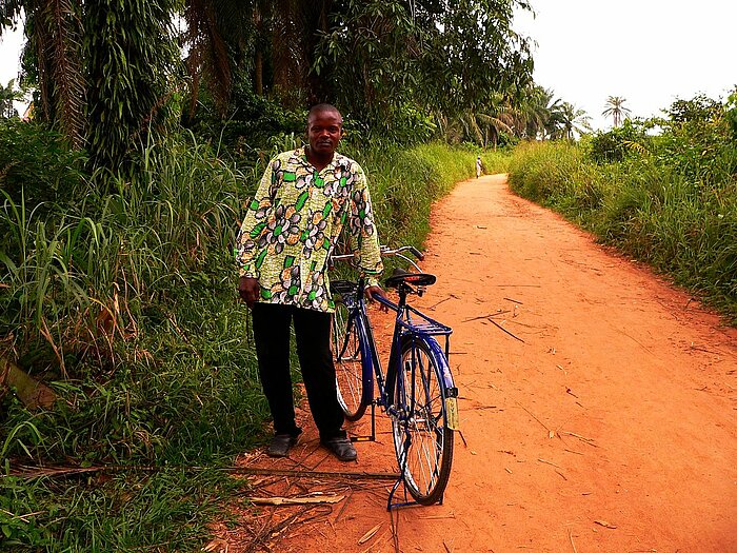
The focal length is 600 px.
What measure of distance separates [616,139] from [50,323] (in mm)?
12310

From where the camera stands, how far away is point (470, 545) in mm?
2645

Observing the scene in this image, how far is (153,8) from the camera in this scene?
479 centimetres

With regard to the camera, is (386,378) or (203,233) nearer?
(386,378)

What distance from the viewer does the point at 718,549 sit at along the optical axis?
2.62 m

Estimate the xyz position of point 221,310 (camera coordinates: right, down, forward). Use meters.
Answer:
(-1.10, 0.25, 4.50)

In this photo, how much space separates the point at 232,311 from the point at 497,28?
5440 mm

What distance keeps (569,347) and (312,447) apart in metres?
2.60

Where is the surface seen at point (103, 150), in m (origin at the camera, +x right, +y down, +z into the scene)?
(-2.09, -1.00, 4.75)

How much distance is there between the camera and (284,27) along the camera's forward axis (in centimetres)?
804

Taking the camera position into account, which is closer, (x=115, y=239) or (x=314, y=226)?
(x=314, y=226)

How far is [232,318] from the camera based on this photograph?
4.49m

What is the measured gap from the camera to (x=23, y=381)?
316cm

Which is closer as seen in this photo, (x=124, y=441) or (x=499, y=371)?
(x=124, y=441)

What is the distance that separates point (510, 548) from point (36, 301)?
277cm

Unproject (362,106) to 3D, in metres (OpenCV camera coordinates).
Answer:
(-0.08, -2.46, 8.70)

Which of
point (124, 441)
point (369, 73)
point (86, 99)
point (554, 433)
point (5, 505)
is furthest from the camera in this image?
point (369, 73)

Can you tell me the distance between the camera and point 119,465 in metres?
3.01

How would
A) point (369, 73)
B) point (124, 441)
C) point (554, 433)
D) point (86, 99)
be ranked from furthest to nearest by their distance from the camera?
point (369, 73), point (86, 99), point (554, 433), point (124, 441)

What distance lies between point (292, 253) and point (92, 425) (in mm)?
1378

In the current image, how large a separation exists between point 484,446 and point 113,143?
3.58 m

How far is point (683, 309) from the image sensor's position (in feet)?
19.9

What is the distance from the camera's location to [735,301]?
5.85m
